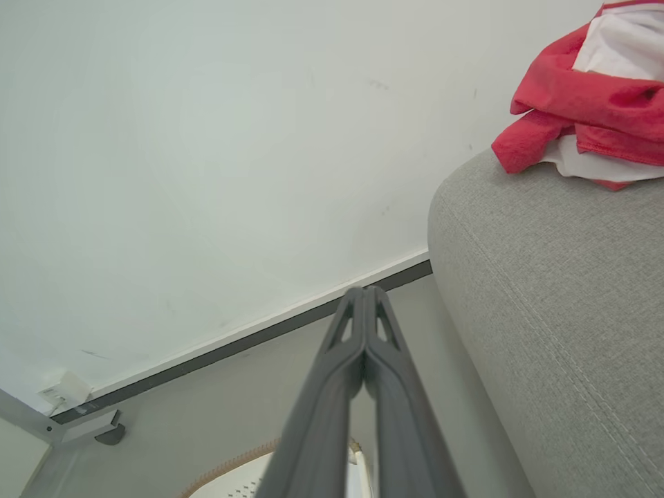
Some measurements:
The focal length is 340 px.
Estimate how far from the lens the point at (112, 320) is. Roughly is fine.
33 inches
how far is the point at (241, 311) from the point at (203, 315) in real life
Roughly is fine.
4 inches
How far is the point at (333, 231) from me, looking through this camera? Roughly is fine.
29 inches
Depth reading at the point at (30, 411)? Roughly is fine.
32 inches
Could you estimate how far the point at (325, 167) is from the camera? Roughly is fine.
26 inches
